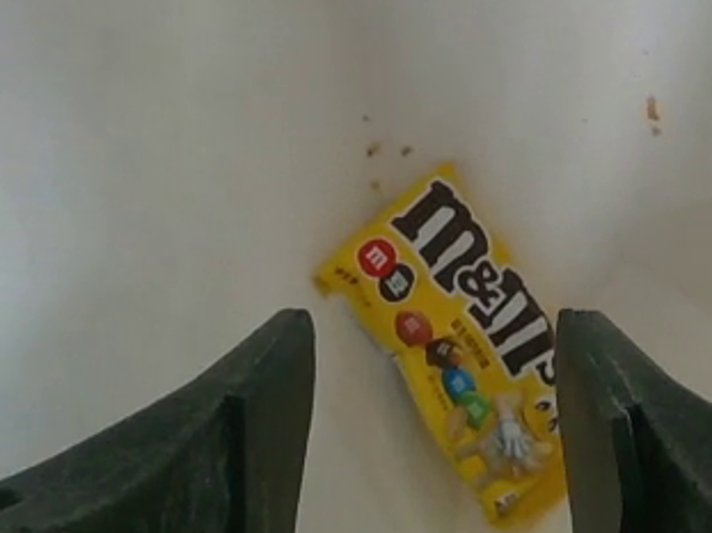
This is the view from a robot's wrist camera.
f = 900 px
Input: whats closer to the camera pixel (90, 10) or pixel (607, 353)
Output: Closer: pixel (607, 353)
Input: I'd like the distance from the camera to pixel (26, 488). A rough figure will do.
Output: Close to 84 mm.
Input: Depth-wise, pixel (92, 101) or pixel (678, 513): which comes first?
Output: Pixel (678, 513) is the nearer one.
